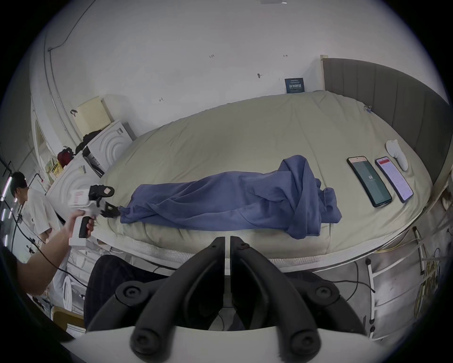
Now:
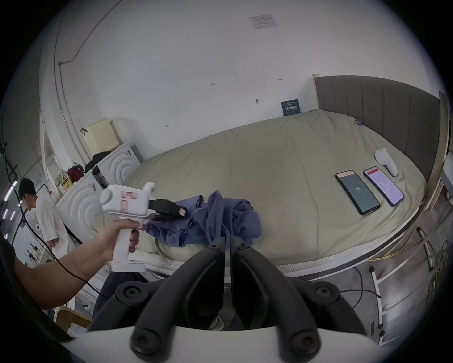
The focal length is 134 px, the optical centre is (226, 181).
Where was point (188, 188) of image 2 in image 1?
[181, 165]
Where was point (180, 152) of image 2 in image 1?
[174, 127]
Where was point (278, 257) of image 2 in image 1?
[285, 250]
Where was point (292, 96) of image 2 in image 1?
[297, 74]
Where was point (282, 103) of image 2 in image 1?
[286, 80]
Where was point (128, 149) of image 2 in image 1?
[120, 126]
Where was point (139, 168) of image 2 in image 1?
[131, 146]
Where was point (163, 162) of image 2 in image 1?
[155, 138]
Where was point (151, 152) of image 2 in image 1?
[144, 128]
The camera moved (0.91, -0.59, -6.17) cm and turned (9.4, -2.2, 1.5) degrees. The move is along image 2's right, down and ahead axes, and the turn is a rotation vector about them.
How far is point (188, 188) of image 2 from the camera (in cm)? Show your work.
Same point in image 1: (181, 165)
Lens distortion: small
Corrected for the turn = (181, 165) rotated by (-9.4, 2.2, -1.5) degrees = (187, 188)
Parallax in x = 187 - 188 = -1 px, too small to triangulate
Depth ≈ 56.6 cm
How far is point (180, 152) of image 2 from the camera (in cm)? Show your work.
Same point in image 1: (174, 127)
Lens distortion: too large to triangulate
Depth ≈ 112.0 cm
